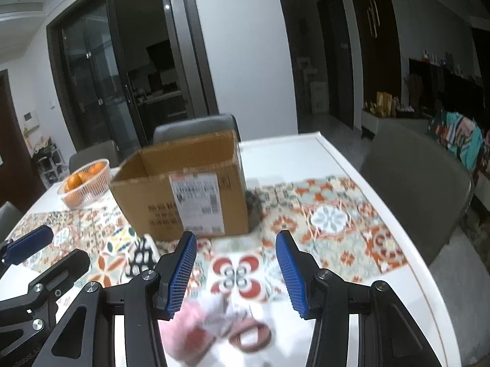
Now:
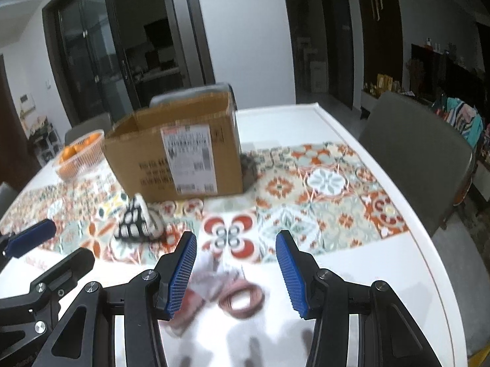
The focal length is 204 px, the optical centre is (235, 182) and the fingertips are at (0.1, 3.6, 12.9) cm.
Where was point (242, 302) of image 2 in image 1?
[250, 338]
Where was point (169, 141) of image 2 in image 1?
[178, 188]
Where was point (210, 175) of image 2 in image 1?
[217, 218]
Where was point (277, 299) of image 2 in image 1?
[283, 334]
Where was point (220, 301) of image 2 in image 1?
[230, 338]
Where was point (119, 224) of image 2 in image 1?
[129, 262]
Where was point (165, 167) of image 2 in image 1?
[174, 210]
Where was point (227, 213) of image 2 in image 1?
[234, 254]
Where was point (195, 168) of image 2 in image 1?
[203, 212]
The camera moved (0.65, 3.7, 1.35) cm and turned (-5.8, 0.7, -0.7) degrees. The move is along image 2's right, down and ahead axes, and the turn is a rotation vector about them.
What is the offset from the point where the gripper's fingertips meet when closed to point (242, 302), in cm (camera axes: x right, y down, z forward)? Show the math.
Match in image 1: (250, 338)
Lens distortion: too large to triangulate
Depth by eye ~ 20.9 cm
Right of the camera ~ 0.8 cm
Down from the camera ~ 14.2 cm
From the fingertips = (right, down, depth) - fingertips = (0.8, 14.2, 20.9) - (0.1, 3.6, 12.9) = (0.7, 10.6, 8.0) cm
Between the fingers? no
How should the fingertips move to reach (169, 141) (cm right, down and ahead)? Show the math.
Match in image 1: (178, 188)
Lens distortion: too large to triangulate
Depth by eye ~ 28.8 cm
Right of the camera ~ -9.7 cm
Down from the camera ~ -6.0 cm
From the fingertips = (right, down, depth) - fingertips = (-9.7, -6.0, 28.8) - (0.1, 3.6, 12.9) = (-9.8, -9.6, 15.9) cm
Between the fingers? no
